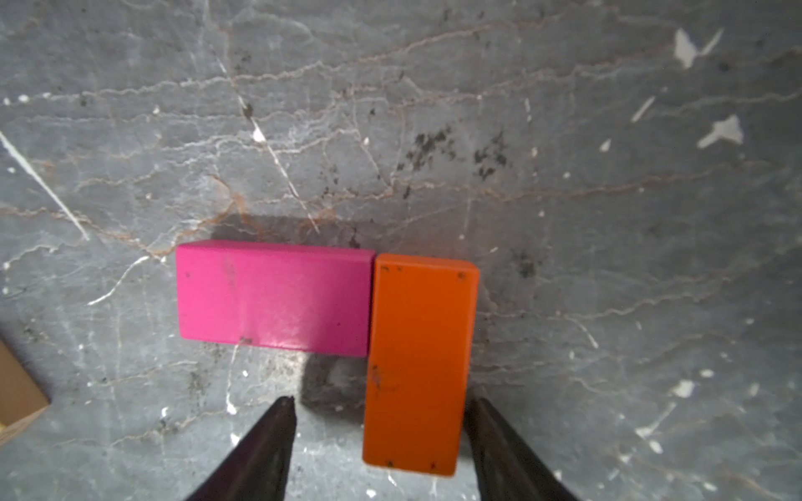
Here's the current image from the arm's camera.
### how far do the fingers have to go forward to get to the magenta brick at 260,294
6 millimetres.

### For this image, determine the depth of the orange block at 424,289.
78 millimetres.

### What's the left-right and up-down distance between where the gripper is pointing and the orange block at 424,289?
Right by 10 millimetres / up by 44 millimetres.

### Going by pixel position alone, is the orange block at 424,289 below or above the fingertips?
Above.

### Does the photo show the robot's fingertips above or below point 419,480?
Above.

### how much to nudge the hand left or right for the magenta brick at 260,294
Left by 38 millimetres.

